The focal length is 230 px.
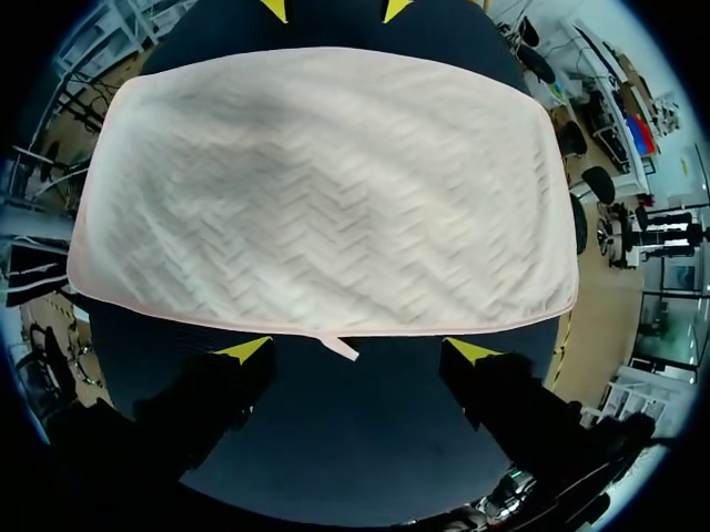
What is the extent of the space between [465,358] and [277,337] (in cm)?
15.9

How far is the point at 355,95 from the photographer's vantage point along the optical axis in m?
0.197

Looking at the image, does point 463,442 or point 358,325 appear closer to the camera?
point 358,325

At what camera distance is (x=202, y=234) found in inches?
7.10

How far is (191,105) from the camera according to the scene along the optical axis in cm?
17.0

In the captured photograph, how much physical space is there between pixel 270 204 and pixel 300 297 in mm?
84

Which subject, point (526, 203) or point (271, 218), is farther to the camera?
point (526, 203)

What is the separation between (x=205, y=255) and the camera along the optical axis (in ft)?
0.594

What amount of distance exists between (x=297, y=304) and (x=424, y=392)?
15.7 cm

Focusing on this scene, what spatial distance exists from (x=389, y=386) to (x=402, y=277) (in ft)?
0.353

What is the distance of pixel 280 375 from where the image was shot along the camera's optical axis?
7.47 inches

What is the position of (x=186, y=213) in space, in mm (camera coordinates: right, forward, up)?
(-167, 177, 48)

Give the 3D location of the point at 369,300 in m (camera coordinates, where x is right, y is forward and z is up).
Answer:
(0.008, 0.198, -0.033)

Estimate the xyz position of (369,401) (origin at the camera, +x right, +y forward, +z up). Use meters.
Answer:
(0.010, 0.201, -0.137)

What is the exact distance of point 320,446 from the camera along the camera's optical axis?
19.3cm

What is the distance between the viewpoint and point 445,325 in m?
0.208

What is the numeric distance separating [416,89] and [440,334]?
0.267 m

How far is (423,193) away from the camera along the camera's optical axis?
0.677 feet

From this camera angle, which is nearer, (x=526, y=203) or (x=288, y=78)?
(x=288, y=78)

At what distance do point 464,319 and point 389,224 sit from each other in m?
0.119

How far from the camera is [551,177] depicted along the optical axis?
22.9 cm
